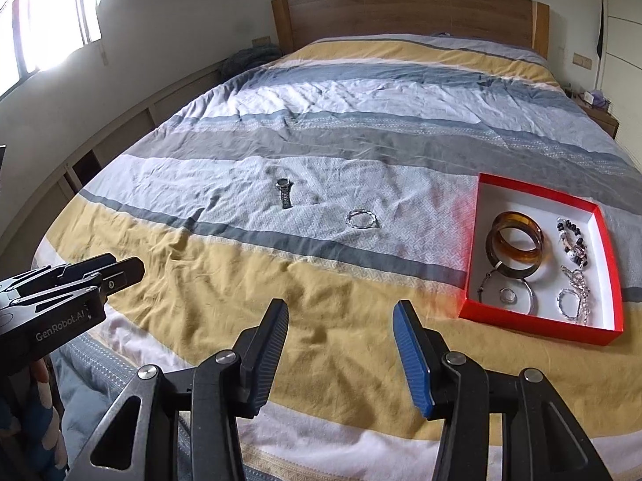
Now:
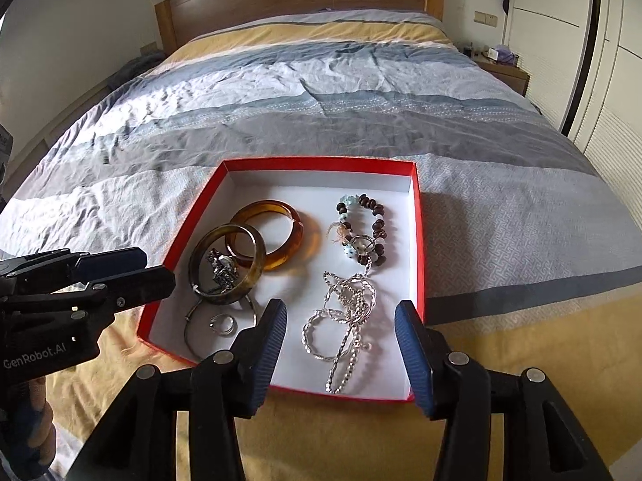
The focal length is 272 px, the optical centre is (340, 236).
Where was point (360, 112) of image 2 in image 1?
[533, 152]
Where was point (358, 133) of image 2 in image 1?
[543, 171]
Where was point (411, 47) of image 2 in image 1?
[531, 87]
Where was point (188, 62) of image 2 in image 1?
[318, 62]
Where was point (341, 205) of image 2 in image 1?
[560, 225]
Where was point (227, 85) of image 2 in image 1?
[392, 95]
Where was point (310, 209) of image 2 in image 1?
[540, 223]
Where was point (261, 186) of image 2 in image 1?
[501, 199]
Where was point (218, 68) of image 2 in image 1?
[366, 76]
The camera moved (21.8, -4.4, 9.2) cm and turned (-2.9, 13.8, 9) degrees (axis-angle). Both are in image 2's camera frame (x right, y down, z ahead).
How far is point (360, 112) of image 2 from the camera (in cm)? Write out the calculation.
In image 1: (533, 152)
Lens distortion: too large to triangulate
Depth ≈ 40.7 cm
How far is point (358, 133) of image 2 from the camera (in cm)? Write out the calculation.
In image 1: (543, 171)
Lens distortion: too large to triangulate
Depth ≈ 35.7 cm
